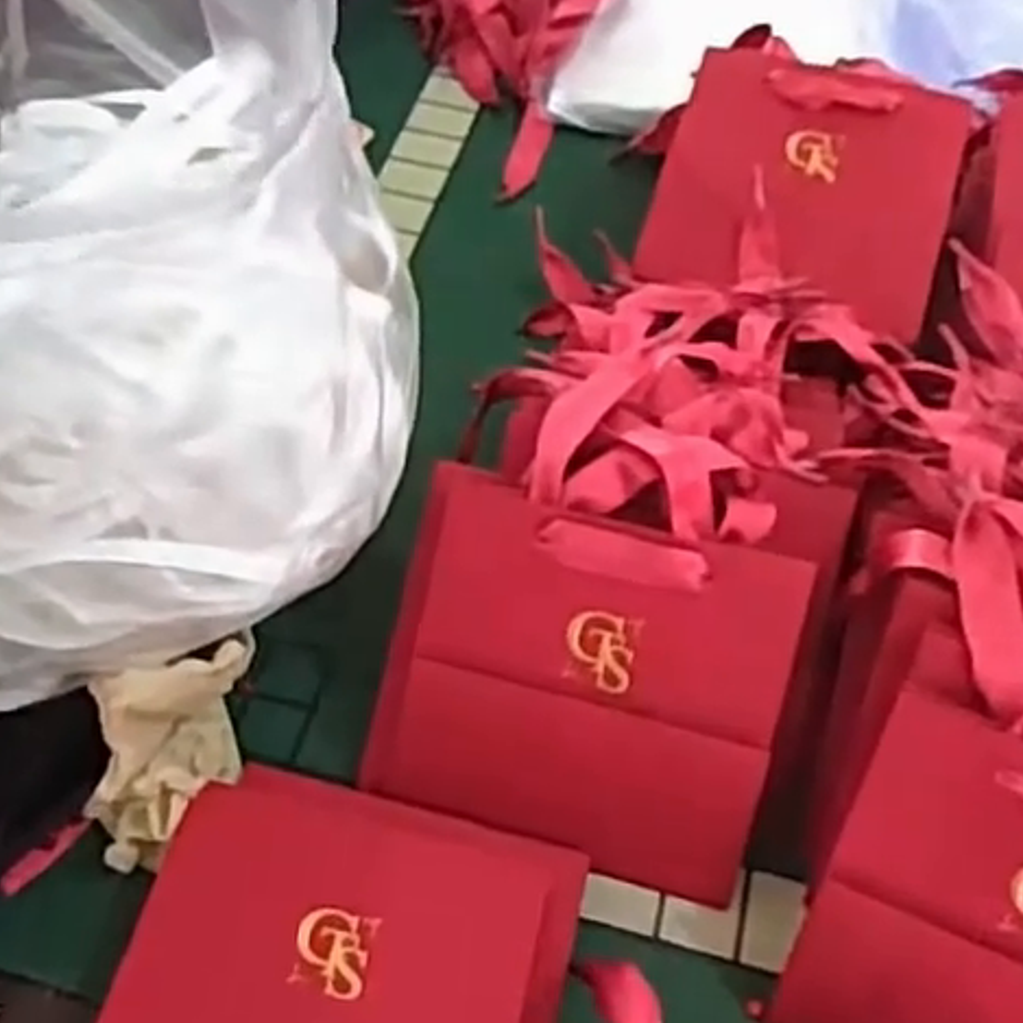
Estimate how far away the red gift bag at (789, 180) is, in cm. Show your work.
Opposite edges: (664, 148), (950, 222)
Actual size ≈ 15.3 cm
Size in pixels = √((950 − 664)² + (222 − 148)²) = 295 px
Focal length ≈ 1350 px
Distance from the camera = focal length × actual size / size in pixels = 1350 × 15.3 / 295 = 70.0 cm
